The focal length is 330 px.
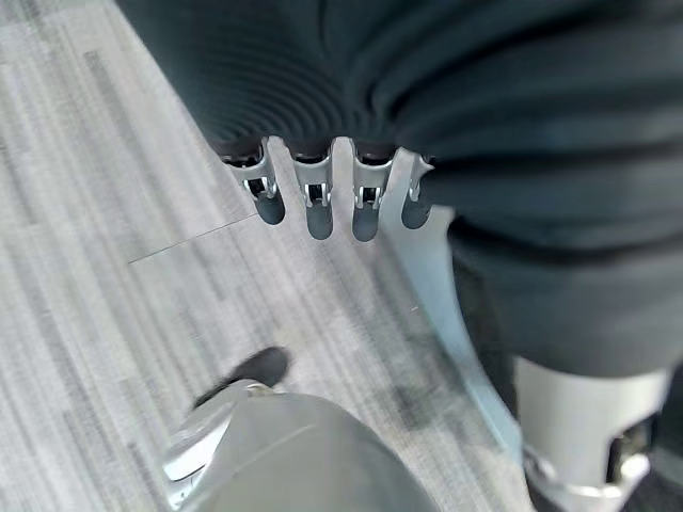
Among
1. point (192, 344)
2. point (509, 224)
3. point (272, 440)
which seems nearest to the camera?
point (509, 224)

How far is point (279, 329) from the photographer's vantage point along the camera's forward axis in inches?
22.97

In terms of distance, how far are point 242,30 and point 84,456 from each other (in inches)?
27.33

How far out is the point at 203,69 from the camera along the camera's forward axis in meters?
0.065

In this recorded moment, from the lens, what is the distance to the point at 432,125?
0.203ft

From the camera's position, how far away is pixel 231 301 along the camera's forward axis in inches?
22.70

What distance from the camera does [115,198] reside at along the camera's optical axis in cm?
57.7

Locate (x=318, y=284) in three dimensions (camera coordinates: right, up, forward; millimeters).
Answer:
(-57, -17, 607)

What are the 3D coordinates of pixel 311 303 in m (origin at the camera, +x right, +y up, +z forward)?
(-0.070, -0.051, 0.600)

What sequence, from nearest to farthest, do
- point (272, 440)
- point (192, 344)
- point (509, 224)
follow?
point (509, 224) → point (272, 440) → point (192, 344)

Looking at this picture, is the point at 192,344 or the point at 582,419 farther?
the point at 192,344

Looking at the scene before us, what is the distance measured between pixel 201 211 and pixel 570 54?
0.628 metres

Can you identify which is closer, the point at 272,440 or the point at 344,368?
the point at 272,440

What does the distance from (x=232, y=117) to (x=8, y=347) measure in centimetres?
70.4

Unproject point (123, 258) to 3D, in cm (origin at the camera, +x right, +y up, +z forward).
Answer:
(-39.2, 2.8, 57.9)

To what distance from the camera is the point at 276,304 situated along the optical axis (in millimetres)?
589

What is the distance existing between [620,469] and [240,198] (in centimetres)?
62.2

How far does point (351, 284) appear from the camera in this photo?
0.617 meters

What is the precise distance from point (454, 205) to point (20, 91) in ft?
2.764

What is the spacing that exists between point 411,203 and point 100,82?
72.6 centimetres

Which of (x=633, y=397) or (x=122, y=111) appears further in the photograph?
(x=122, y=111)

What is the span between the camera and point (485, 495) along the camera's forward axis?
0.607 metres

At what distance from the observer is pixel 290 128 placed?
8.4cm
